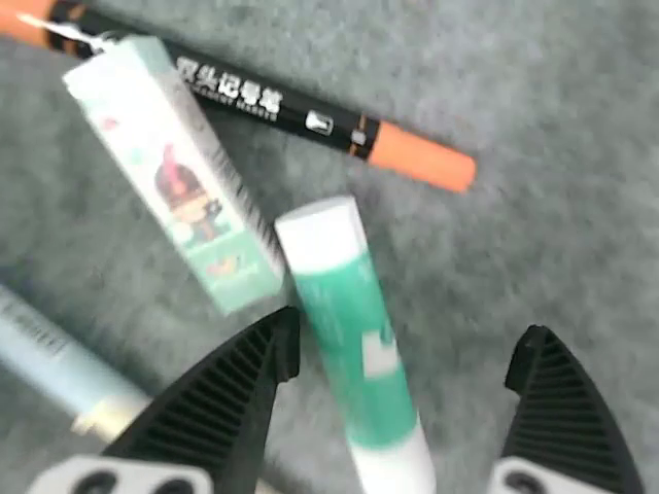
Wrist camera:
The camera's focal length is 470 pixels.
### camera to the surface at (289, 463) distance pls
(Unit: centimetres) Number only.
14.2

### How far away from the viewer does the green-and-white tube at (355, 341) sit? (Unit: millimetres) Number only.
114

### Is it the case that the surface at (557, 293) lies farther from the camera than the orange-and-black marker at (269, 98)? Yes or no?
Yes

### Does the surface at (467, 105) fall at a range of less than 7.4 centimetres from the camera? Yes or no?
No

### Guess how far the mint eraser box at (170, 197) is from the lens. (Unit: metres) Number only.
0.099

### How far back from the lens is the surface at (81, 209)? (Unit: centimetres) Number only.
11.8

